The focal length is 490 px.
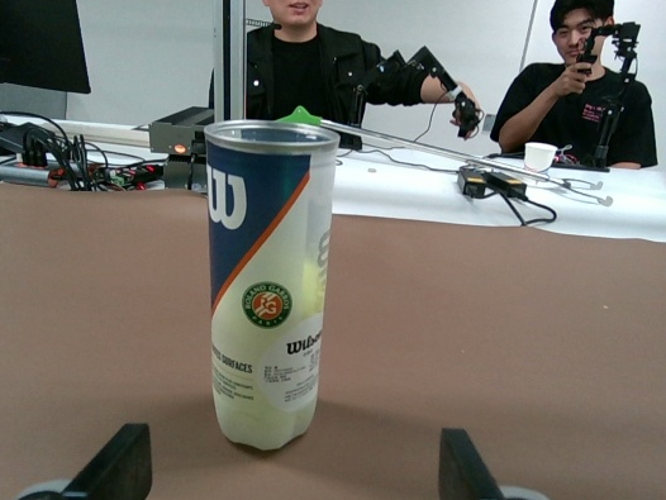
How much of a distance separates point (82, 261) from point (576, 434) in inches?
21.37

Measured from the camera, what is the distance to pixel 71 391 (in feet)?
1.209

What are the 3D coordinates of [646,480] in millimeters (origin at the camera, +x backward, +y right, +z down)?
(-334, 217, 160)

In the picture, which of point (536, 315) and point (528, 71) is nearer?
point (536, 315)

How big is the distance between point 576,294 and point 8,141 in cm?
111.8

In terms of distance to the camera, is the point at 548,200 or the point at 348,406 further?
the point at 548,200

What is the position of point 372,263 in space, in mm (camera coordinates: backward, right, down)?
(-643, 52, 19)

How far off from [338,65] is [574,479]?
150.9 cm

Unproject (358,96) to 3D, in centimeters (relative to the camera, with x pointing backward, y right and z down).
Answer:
(-153.3, 7.9, -47.1)

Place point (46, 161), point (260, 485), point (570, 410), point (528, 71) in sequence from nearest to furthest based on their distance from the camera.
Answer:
point (260, 485) → point (570, 410) → point (46, 161) → point (528, 71)

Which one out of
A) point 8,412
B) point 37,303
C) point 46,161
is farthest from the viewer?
point 46,161

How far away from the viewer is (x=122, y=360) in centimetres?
41.1

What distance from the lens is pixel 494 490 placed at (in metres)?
0.115

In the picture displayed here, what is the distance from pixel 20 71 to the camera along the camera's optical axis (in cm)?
104.3

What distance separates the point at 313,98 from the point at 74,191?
957 millimetres

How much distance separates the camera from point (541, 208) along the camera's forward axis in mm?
957

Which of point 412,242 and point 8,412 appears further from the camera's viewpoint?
point 412,242

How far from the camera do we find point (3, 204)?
2.421 feet

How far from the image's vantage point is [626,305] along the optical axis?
1.929 ft

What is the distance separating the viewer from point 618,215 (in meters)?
0.979

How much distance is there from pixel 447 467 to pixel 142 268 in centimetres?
50.5

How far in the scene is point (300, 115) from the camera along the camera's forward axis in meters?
1.280

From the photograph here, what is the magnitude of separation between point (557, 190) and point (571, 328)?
26.80 inches
